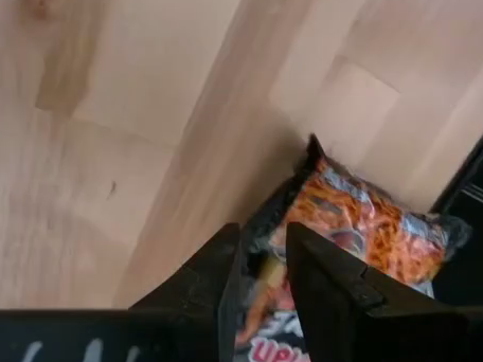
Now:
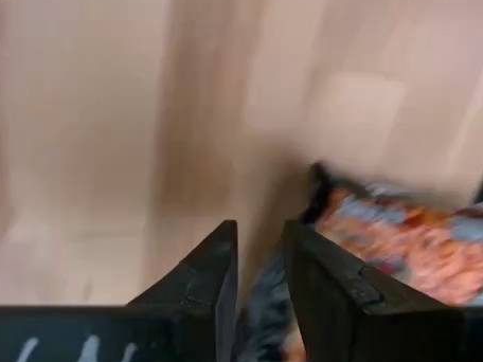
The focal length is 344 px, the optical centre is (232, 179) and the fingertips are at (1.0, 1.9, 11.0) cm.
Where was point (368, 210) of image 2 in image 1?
[341, 183]
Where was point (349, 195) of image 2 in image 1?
[328, 167]
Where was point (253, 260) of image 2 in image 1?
[243, 208]
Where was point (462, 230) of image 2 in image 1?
[412, 226]
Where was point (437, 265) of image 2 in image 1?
[390, 248]
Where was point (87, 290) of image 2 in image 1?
[113, 187]
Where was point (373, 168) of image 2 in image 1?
[356, 163]
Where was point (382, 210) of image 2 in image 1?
[352, 187]
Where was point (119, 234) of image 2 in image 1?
[155, 145]
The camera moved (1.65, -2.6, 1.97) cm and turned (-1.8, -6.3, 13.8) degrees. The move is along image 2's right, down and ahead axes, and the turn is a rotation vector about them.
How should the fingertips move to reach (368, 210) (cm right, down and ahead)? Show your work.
Match in image 1: (341, 183)
Lens distortion: small
With the camera's turn undone = (341, 183) rotated by (1.8, 6.3, -13.8) degrees = (380, 140)
Disparity in y = 140 - 210 = -70 px
Pixels from centre = 140 - 179 = -39 px
Depth = (focal length * move down - pixels from centre * move ahead) / disparity = (344 * (-2.6) - (-39) * 1.97) / (-70) = (-894.4 - (-76.83)) / (-70) = -817.57 / (-70) = 11.7 cm
Right of the camera = (x - centre x) * depth / focal length = (368 - 232) * 11.7 / 344 = 4.6 cm
Down from the camera = (y - centre y) * depth / focal length = (210 - 179) * 11.7 / 344 = 1.1 cm
Offset = (right, down, depth) - fingertips = (4.6, 1.1, 11.7) - (1.0, 1.9, 11.0) = (3.6, -0.8, 0.7) cm
Would closing now pinch that exact spot? maybe
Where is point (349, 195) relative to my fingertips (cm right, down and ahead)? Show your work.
Match in image 1: (328, 167)
Lens distortion: small
With the camera's turn undone = (328, 167) rotated by (1.8, 6.3, -13.8) degrees = (363, 127)
Disparity in y = 127 - 195 = -68 px
Pixels from centre = 127 - 179 = -52 px
Depth = (focal length * move down - pixels from centre * move ahead) / disparity = (344 * (-2.6) - (-52) * 1.97) / (-68) = (-894.4 - (-102.44)) / (-68) = -791.96 / (-68) = 11.6 cm
Right of the camera = (x - centre x) * depth / focal length = (349 - 232) * 11.6 / 344 = 3.9 cm
Down from the camera = (y - centre y) * depth / focal length = (195 - 179) * 11.6 / 344 = 0.5 cm
Offset = (right, down, depth) - fingertips = (3.9, 0.5, 11.6) - (1.0, 1.9, 11.0) = (2.9, -1.4, 0.6) cm
Would closing now pinch that exact spot? maybe
